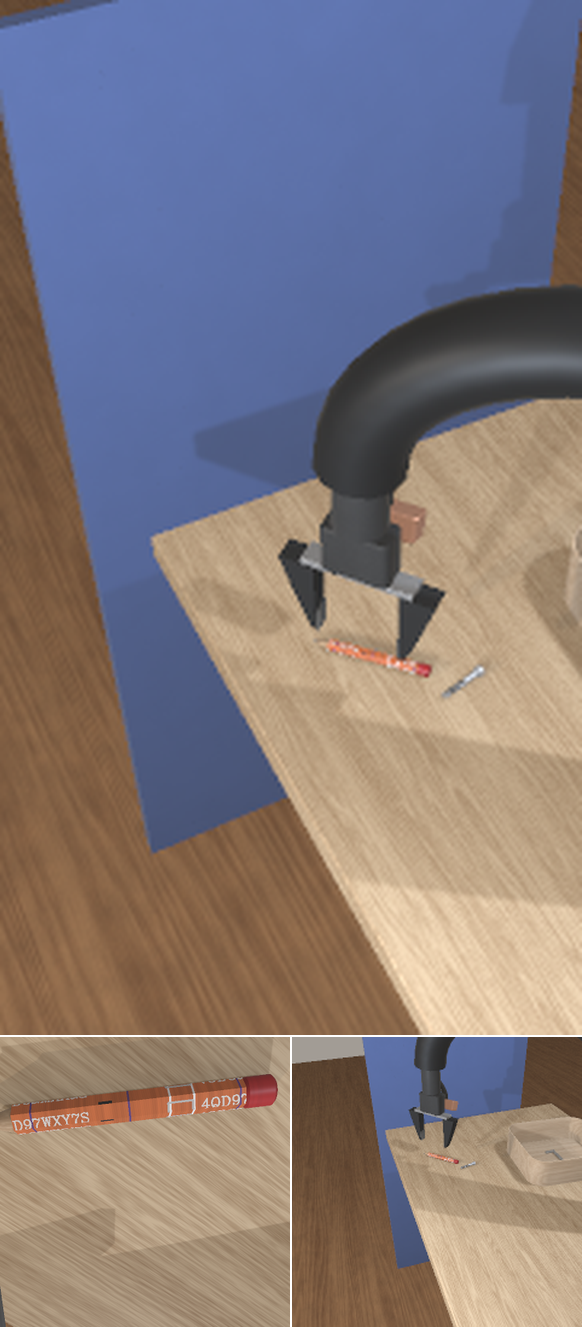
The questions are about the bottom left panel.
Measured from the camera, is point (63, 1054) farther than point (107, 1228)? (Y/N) N.
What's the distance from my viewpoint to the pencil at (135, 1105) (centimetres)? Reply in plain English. It's roughly 12.2 cm from the lens.
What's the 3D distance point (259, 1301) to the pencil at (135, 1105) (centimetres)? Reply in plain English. My estimate is 10.9 cm.
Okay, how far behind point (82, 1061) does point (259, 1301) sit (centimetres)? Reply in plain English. 4.8 cm, approximately.
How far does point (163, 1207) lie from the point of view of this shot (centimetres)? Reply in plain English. It's roughly 14.9 cm from the lens.
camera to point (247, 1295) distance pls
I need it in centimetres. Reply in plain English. 17.0 cm from the camera.
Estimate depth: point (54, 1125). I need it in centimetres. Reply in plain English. It's roughly 12.2 cm from the lens.
